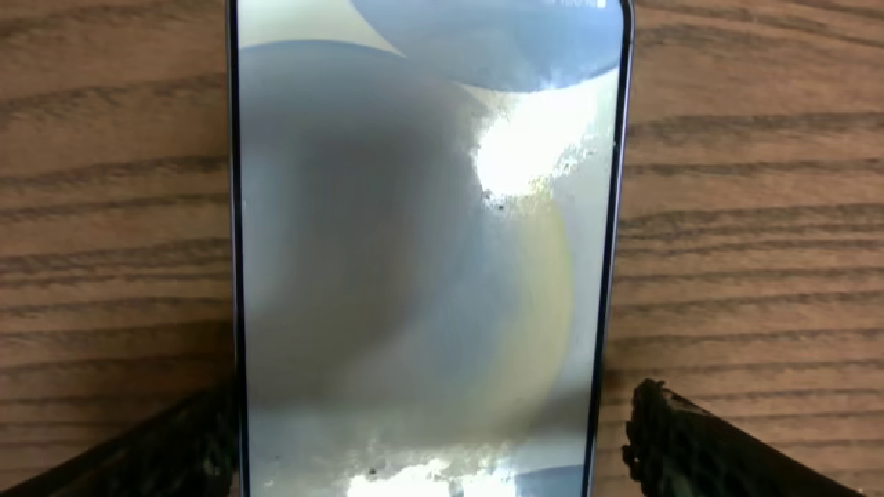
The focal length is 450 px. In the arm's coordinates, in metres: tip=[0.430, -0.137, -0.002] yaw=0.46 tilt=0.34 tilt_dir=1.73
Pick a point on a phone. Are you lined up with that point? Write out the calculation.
Phone: at (428, 111)
Spot straight below the gripper: (437, 401)
Error right in the image ≈ -0.002 m
Error up in the image ≈ 0.061 m
Image right, in the arm's axes = (cos(yaw), sin(yaw)) = (cos(0.46), sin(0.46)) = (0.896, 0.444)
Image up, in the arm's axes = (-sin(yaw), cos(yaw)) = (-0.444, 0.896)
Move = error right * image right + error up * image up = -0.002 * (0.896, 0.444) + 0.061 * (-0.444, 0.896) = (-0.029, 0.054) m
Goal = tip + move = (0.430, -0.137) + (-0.029, 0.054) = (0.401, -0.083) m
Length of the move = sqrt((-0.029)^2 + 0.054^2) = 0.061 m
Lined up (within 0.02 m)? 0.061 >= 0.02, so no
